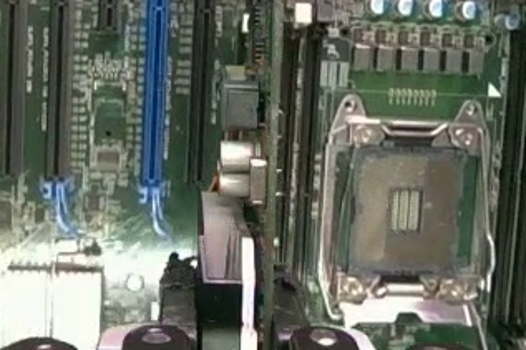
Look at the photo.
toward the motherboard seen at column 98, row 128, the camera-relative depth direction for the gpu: farther
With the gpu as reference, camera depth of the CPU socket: farther.
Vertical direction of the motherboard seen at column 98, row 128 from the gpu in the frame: up
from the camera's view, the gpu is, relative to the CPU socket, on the left.
